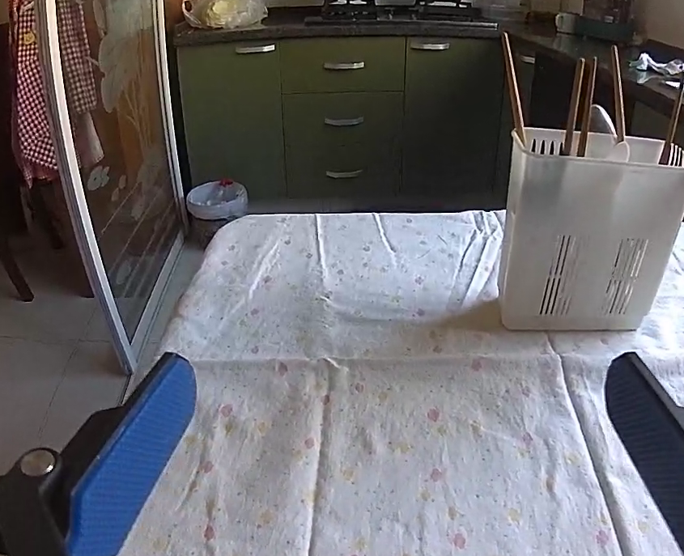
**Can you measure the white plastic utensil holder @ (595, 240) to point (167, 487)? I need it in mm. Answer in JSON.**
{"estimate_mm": 348}

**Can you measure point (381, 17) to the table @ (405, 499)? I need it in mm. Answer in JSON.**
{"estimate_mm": 1913}

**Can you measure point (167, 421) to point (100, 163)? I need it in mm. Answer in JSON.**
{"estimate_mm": 1297}

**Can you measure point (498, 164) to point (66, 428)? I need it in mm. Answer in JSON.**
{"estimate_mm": 1875}

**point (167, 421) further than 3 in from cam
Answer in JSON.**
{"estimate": true}

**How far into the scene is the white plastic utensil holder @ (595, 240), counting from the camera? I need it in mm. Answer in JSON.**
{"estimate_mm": 339}

